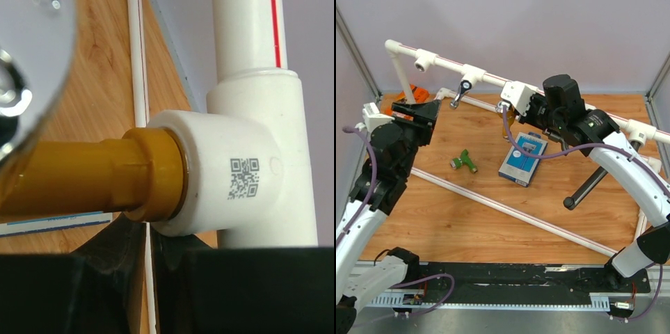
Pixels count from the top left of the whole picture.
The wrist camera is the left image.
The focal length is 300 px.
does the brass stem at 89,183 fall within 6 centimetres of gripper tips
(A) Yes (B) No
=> B
